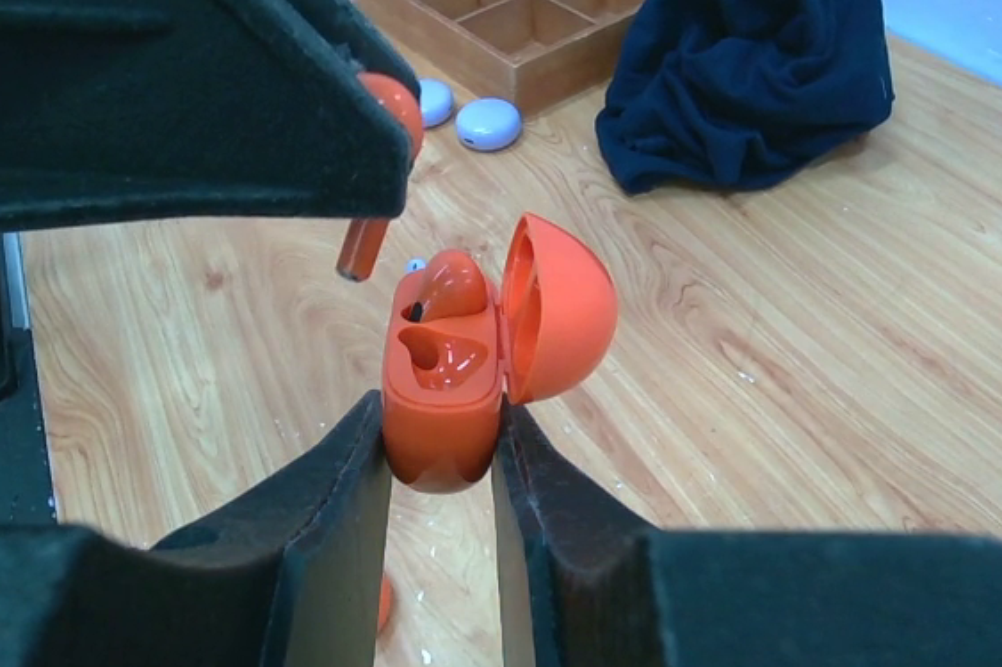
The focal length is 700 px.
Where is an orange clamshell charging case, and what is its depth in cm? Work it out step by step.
Position in the image: (527, 340)
Edges: (383, 434), (583, 244)
Size in the image = sqrt((583 - 383)^2 + (434 - 244)^2) = 276 px
Physical size ≈ 4.7 cm
Depth = focal length * physical size / size in the image = 700 * 4.7 / 276 = 11.9 cm
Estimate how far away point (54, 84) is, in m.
0.078
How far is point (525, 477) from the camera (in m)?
0.097
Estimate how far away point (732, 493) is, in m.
0.333
